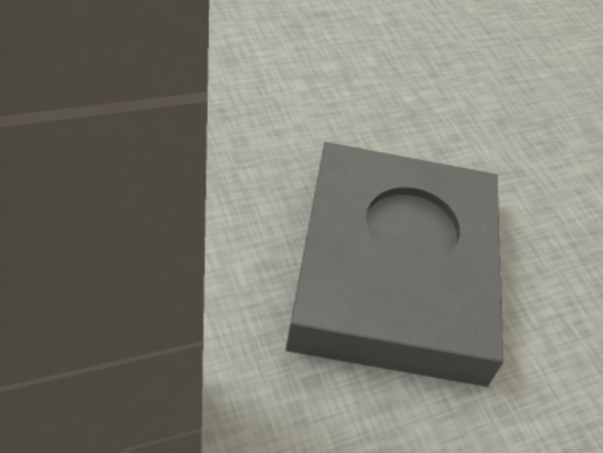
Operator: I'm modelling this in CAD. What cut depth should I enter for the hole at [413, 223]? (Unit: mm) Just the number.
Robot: 4
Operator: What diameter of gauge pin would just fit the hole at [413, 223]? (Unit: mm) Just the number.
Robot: 33
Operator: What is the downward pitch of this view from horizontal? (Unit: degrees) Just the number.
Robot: 51
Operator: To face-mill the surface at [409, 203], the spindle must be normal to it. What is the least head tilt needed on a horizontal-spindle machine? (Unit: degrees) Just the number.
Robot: 89
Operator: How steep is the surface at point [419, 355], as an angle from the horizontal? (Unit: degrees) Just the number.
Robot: 90
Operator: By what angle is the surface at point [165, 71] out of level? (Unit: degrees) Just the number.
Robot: 90
